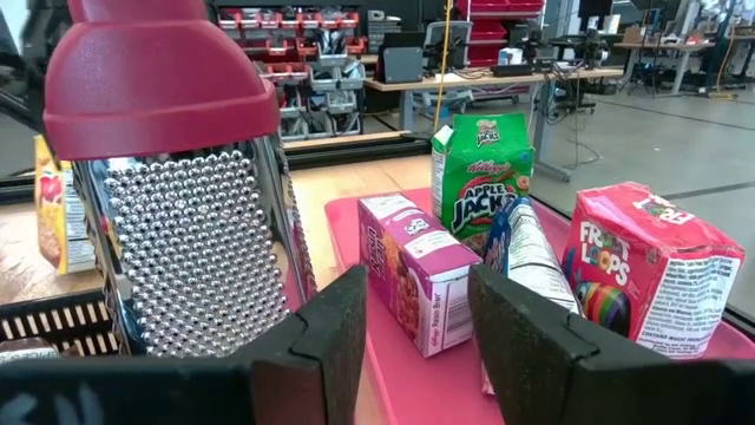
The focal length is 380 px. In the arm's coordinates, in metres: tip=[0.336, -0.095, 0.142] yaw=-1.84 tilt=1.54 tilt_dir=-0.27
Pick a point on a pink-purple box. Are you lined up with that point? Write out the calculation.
Pink-purple box: pixel (418, 260)
Going straight down, the gripper lands: below the picture
Error right in the picture ≈ 0.012 m
Error up in the picture ≈ 0.122 m
Picture right, in the arm's axes = (cos(yaw), sin(yaw)) = (cos(-1.84), sin(-1.84)) = (-0.266, -0.964)
Picture up, in the arm's axes = (-sin(yaw), cos(yaw)) = (0.964, -0.266)
Move = error right × picture right + error up × picture up = 0.012 × (-0.266, -0.964) + 0.122 × (0.964, -0.266) = (0.114, -0.044) m
Target = tip + move = (0.336, -0.095) + (0.114, -0.044) = (0.450, -0.139) m
Distance to move = √(0.114² + (-0.044)²) = 0.122 m
Lined up (within 0.02 m)? 0.122 ≥ 0.02, so no
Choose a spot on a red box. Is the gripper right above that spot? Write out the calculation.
Red box: pixel (651, 263)
Going straight down, the gripper lands: below the picture
Error right in the picture ≈ 0.114 m
Error up in the picture ≈ 0.058 m
Picture right, in the arm's axes = (cos(yaw), sin(yaw)) = (cos(-1.84), sin(-1.84)) = (-0.266, -0.964)
Picture up, in the arm's axes = (-sin(yaw), cos(yaw)) = (0.964, -0.266)
Move = error right × picture right + error up × picture up = 0.114 × (-0.266, -0.964) + 0.058 × (0.964, -0.266) = (0.026, -0.125) m
Target = tip + move = (0.336, -0.095) + (0.026, -0.125) = (0.362, -0.220) m
Distance to move = √(0.026² + (-0.125)²) = 0.128 m
Lined up (within 0.02 m)? 0.128 ≥ 0.02, so no
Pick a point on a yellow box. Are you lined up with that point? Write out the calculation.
Yellow box: pixel (66, 248)
Going straight down, the gripper lands: below the picture
Error right in the picture ≈ -0.321 m
Error up in the picture ≈ 0.234 m
Picture right, in the arm's axes = (cos(yaw), sin(yaw)) = (cos(-1.84), sin(-1.84)) = (-0.266, -0.964)
Picture up, in the arm's axes = (-sin(yaw), cos(yaw)) = (0.964, -0.266)
Move = error right × picture right + error up × picture up = -0.321 × (-0.266, -0.964) + 0.234 × (0.964, -0.266) = (0.311, 0.247) m
Target = tip + move = (0.336, -0.095) + (0.311, 0.247) = (0.647, 0.152) m
Distance to move = √(0.311² + 0.247²) = 0.397 m
Lined up (within 0.02 m)? 0.397 ≥ 0.02, so no
